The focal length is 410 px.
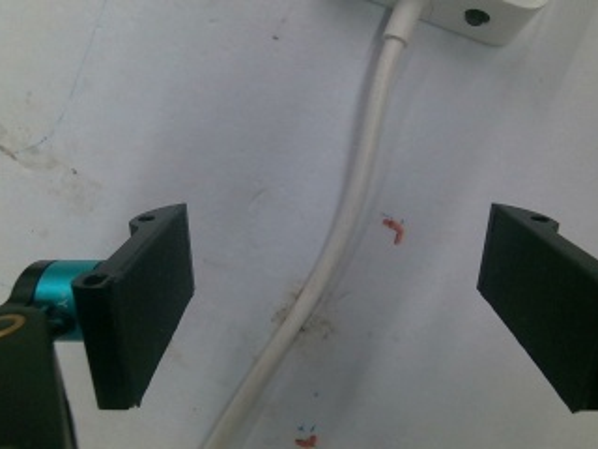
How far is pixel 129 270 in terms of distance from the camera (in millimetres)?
77

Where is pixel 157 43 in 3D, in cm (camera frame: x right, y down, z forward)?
(-6.1, -7.8, 17.4)

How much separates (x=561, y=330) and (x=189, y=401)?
5.87 inches

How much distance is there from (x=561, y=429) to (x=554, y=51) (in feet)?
0.498

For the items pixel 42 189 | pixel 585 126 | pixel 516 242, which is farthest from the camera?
pixel 42 189

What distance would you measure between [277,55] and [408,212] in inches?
3.34

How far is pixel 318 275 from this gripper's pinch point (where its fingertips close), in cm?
5.5

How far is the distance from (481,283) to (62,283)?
0.366 feet

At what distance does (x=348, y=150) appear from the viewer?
168 mm

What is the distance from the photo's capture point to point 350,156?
0.168m

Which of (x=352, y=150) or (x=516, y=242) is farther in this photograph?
(x=352, y=150)

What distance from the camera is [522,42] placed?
0.160 metres

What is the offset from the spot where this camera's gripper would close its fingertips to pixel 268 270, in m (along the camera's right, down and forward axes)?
(-0.023, 0.012, 0.058)

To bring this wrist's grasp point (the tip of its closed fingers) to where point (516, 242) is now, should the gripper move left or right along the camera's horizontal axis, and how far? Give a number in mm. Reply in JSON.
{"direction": "right", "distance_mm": 41}

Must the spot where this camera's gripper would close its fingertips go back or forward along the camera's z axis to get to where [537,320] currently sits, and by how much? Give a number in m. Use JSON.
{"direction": "back", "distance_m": 0.026}

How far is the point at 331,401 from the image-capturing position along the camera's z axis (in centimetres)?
17.0

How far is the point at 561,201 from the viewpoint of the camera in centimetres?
16.0

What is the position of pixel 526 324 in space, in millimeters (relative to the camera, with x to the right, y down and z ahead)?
(52, 23, 91)

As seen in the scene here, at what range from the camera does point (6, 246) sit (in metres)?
0.182

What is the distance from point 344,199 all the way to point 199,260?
0.067 m

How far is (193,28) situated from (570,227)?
17.6cm

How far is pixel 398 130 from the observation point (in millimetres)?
165

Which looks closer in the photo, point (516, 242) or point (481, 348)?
point (516, 242)

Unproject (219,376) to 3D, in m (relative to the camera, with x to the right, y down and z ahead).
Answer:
(-0.034, 0.066, 0.174)

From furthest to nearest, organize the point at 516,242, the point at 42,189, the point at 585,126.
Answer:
the point at 42,189, the point at 585,126, the point at 516,242

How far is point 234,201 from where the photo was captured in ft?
0.565

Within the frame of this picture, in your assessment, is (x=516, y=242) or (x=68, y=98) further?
(x=68, y=98)
